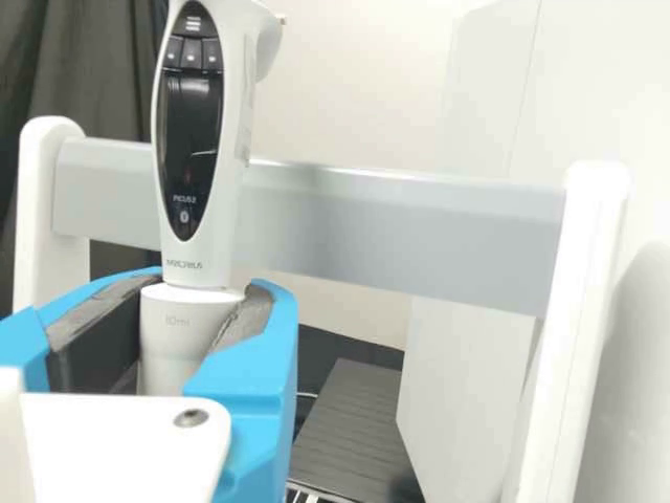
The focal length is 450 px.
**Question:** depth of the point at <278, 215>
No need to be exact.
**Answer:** Approx. 21 cm.

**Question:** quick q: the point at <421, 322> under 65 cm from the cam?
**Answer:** Yes.

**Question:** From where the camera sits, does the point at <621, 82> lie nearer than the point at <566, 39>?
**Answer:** Yes.

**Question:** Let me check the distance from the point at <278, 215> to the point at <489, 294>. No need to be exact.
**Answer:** Approx. 10 cm.

